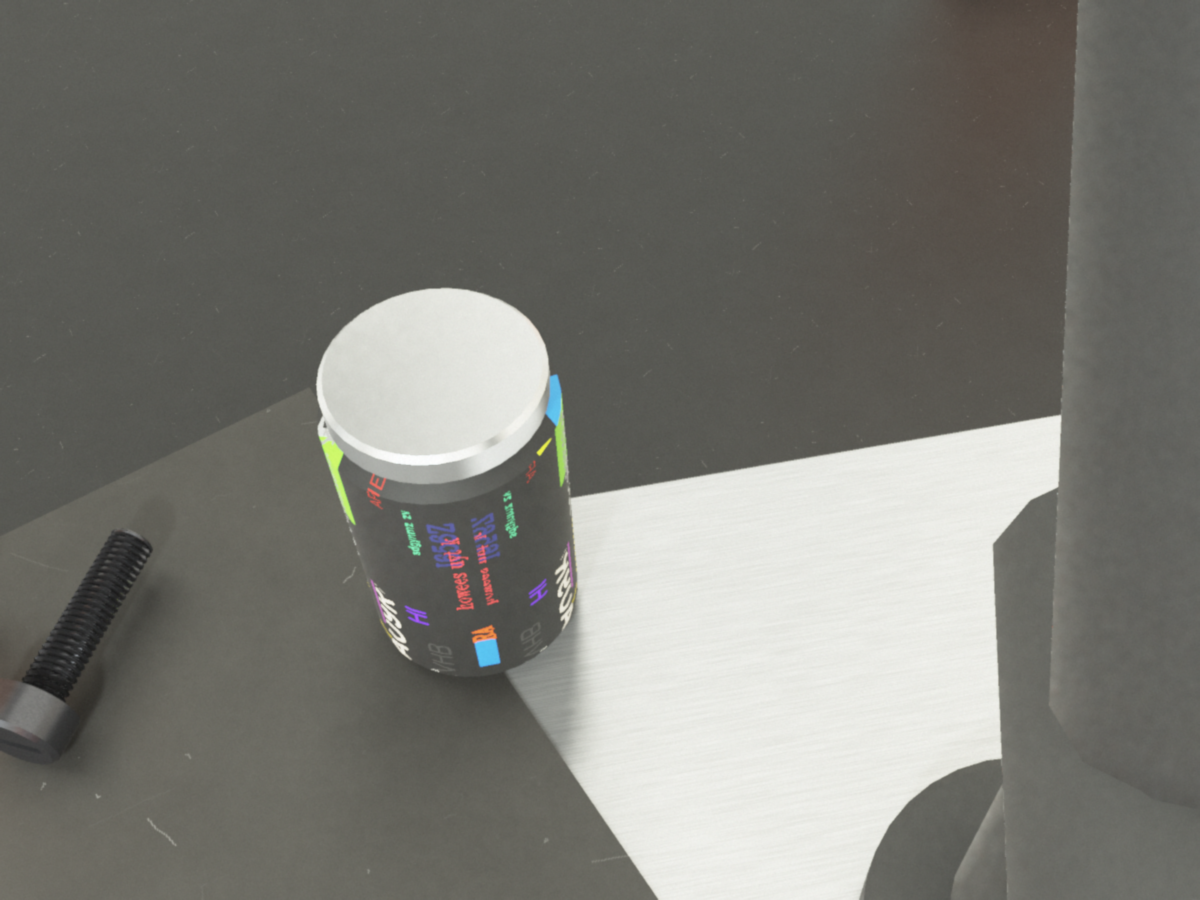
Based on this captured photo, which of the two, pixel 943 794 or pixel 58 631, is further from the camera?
pixel 58 631

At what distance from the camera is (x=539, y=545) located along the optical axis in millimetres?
498

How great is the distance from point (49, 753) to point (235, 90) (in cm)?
199.7

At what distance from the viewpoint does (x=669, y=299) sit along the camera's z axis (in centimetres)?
197.4

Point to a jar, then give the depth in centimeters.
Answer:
[453, 477], 44.4 centimeters

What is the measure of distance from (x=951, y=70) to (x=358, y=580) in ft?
6.493

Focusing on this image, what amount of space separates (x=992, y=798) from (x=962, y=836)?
0.064 ft

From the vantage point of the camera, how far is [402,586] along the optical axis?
50.0 centimetres

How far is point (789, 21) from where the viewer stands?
2.386 metres

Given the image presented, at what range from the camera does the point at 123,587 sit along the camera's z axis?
1.853 ft

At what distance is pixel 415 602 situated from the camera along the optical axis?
0.506 m

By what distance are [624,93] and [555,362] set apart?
625 mm

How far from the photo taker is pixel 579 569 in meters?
0.588

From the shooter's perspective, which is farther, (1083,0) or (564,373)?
(564,373)

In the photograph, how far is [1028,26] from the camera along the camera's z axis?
235.3 cm

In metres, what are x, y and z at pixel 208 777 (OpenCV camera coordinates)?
(-0.159, 0.133, 0.532)

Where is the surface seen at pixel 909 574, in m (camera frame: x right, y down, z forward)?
(0.137, 0.055, 0.581)

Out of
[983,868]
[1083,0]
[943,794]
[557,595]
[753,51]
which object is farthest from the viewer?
[753,51]
